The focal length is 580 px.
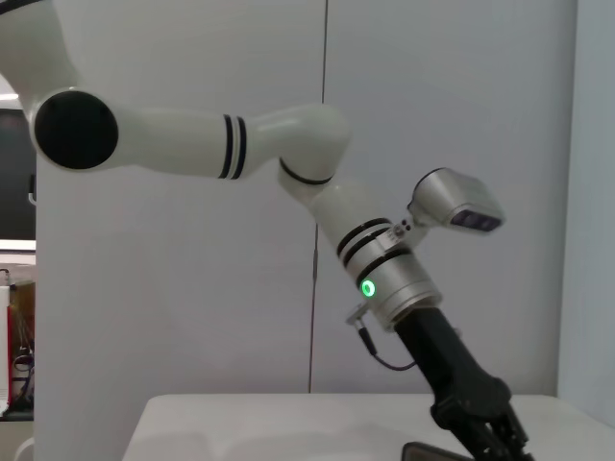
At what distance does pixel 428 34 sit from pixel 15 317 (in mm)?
1549

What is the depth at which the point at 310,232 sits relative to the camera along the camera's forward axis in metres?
0.773

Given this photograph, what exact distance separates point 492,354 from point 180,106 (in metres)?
0.544

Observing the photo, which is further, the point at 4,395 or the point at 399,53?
the point at 4,395

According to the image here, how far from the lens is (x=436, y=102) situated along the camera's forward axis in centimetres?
78.1

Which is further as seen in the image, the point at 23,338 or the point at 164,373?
the point at 23,338

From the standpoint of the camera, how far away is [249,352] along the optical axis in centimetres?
77.5

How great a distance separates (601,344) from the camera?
746mm

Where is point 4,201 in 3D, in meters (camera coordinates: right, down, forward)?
(-1.027, -0.102, 1.949)

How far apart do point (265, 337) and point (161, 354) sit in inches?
5.31

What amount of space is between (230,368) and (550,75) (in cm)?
58.9

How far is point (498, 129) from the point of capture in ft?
2.625

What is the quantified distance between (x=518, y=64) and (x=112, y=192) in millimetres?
560

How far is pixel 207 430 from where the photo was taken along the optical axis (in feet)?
2.075

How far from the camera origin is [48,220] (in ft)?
2.343

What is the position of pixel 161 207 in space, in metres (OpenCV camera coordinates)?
(-0.192, -0.030, 0.737)

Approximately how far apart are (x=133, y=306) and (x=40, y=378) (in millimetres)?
141

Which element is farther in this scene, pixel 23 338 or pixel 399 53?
pixel 23 338

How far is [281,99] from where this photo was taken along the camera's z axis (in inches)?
29.22

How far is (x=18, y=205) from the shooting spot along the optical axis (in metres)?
1.958

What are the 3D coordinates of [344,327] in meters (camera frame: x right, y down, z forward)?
(0.041, 0.129, 0.788)
